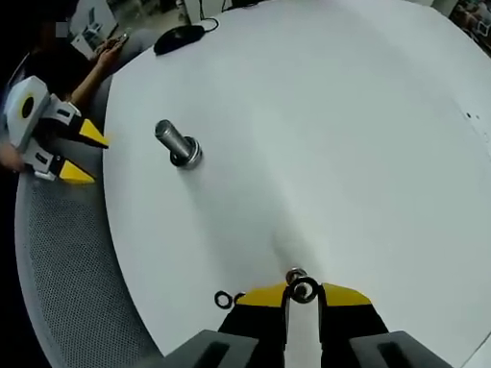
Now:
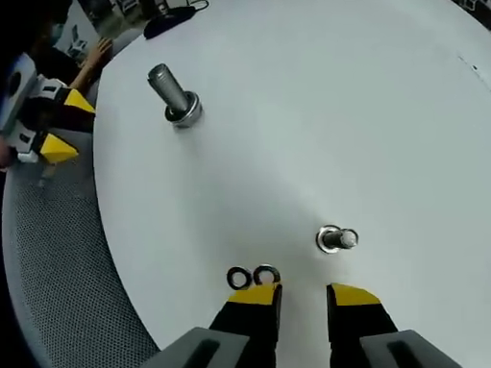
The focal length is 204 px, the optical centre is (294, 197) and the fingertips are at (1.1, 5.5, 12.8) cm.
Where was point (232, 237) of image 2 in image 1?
[229, 265]
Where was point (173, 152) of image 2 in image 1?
[177, 192]
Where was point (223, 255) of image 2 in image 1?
[219, 278]
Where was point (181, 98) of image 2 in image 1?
[183, 147]
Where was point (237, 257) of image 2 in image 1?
[228, 282]
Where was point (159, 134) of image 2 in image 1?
[165, 170]
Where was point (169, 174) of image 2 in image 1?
[174, 209]
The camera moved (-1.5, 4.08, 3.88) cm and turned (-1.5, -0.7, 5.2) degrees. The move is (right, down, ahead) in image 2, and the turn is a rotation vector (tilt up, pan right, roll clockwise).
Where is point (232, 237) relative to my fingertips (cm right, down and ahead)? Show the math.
In image 1: (229, 265)
Lens distortion: too large to triangulate
Depth ≈ 14.5 cm
Right of the camera ≈ -4.6 cm
Down from the camera ≈ 3.0 cm
Offset = (right, down, depth) - fingertips = (-4.6, 3.0, 14.5) - (1.1, 5.5, 12.8) = (-5.7, -2.5, 1.7) cm
Is that point where the fingertips would close? no
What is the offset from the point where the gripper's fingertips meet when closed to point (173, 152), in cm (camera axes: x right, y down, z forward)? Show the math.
In image 1: (177, 192)
Lens distortion: too large to triangulate
Depth ≈ 16.2 cm
Right of the camera ≈ -11.3 cm
Down from the camera ≈ -4.2 cm
Offset = (right, down, depth) - fingertips = (-11.3, -4.2, 16.2) - (1.1, 5.5, 12.8) = (-12.4, -9.7, 3.4) cm
Is that point where the fingertips would close? no
